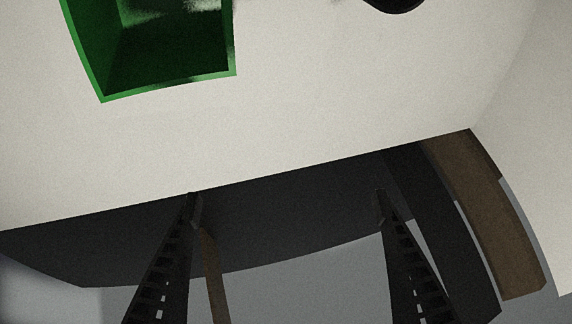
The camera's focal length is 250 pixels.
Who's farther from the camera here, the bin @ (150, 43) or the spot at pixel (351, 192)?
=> spot at pixel (351, 192)
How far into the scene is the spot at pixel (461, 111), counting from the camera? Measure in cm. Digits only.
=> 41.8
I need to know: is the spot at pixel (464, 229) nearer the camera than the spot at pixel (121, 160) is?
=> nope
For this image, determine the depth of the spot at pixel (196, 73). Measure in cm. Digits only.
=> 15.0
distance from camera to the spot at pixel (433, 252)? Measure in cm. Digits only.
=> 106.7
